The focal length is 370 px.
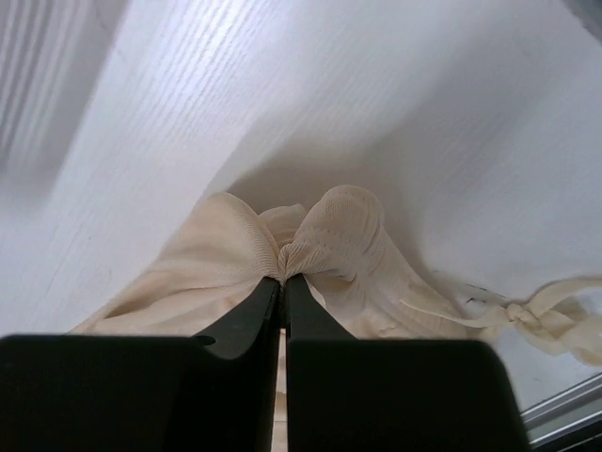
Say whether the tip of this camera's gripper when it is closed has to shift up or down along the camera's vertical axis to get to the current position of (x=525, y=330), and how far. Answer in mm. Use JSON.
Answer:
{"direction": "down", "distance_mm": 55}

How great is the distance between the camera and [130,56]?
0.20 m

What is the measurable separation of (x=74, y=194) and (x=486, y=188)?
10.61 inches

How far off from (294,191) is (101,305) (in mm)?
196

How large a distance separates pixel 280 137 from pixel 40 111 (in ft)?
0.49

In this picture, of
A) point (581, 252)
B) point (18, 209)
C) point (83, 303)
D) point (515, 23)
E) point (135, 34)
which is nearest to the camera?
point (515, 23)

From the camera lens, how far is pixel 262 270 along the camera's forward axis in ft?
0.49

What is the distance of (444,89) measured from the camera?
0.19 meters

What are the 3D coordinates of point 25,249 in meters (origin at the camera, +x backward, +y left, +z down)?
(-0.281, 0.213, 0.013)

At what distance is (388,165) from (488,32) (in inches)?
3.20

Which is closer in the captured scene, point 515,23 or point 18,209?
point 515,23

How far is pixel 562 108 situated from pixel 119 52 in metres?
0.24

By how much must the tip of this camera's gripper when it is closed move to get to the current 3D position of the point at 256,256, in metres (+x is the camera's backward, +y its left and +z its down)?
(-0.008, 0.013, -0.006)

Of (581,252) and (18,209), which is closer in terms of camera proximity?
(581,252)

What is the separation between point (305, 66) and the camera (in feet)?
0.64

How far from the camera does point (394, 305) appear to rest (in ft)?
0.78

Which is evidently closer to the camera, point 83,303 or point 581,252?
point 581,252

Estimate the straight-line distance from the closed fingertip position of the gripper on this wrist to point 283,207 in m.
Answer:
0.09

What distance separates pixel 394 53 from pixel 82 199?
0.725ft

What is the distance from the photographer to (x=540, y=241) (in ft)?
0.77

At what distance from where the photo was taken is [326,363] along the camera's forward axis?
3.2cm

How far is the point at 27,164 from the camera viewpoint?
244 mm

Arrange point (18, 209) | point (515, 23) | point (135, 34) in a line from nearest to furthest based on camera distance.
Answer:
point (515, 23) → point (135, 34) → point (18, 209)

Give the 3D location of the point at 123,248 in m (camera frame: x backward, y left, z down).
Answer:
(-0.271, 0.131, 0.012)

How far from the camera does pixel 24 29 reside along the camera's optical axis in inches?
7.92

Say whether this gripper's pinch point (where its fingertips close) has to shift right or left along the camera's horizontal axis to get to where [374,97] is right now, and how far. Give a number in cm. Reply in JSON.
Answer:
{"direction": "right", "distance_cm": 4.6}

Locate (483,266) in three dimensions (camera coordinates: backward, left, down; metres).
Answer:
(-0.246, -0.123, 0.023)
